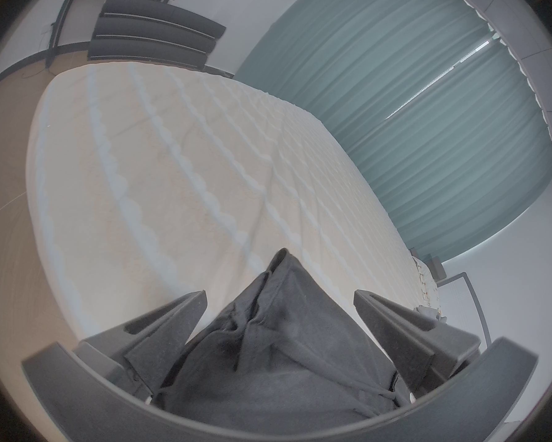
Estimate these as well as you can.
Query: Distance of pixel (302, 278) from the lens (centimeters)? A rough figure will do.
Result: I'd say 18 centimeters.
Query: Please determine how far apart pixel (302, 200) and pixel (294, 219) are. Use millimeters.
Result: They're about 58 millimeters apart.
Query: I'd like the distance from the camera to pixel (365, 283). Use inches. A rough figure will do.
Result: Estimated at 12 inches.
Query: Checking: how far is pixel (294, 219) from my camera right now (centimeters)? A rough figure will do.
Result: 25 centimeters or so.
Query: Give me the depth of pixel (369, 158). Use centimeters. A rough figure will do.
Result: Close to 132 centimeters.
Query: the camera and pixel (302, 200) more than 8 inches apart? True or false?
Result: true
